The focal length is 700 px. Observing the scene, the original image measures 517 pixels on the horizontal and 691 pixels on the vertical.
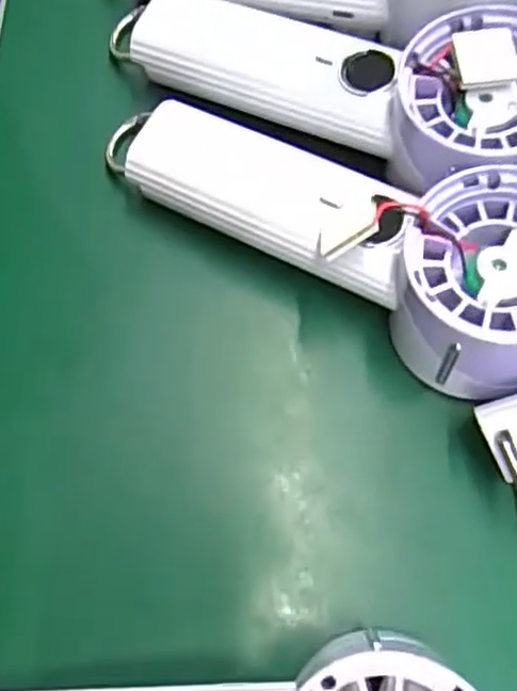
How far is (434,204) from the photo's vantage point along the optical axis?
23.9 cm

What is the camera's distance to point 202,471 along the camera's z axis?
10.63 inches

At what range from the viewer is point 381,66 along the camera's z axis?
0.889ft

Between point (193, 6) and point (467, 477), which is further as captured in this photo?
point (193, 6)

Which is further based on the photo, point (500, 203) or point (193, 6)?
point (193, 6)

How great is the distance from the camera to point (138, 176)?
0.906 ft

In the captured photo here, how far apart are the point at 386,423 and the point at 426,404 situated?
0.017m

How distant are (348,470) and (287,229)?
0.092 metres

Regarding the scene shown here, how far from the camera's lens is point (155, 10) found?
30.7 centimetres

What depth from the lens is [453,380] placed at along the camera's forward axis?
256 millimetres

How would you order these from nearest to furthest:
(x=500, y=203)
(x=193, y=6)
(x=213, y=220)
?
(x=500, y=203) < (x=213, y=220) < (x=193, y=6)

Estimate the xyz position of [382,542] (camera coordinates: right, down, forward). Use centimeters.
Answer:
(4.5, 7.2, 26.1)

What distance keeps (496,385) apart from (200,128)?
151mm

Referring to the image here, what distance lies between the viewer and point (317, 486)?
264mm

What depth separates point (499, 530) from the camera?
0.867ft

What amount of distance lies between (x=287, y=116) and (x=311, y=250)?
0.065m

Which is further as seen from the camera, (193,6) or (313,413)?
(193,6)

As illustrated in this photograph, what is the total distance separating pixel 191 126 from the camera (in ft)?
0.929

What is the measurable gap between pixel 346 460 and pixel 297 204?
0.318 feet

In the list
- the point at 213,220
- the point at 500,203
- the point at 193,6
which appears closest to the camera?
the point at 500,203

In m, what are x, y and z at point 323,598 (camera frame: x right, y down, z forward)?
(0.023, 0.091, 0.254)

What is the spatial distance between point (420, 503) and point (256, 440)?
65mm

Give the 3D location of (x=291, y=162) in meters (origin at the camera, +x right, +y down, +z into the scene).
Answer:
(0.013, -0.070, 0.269)
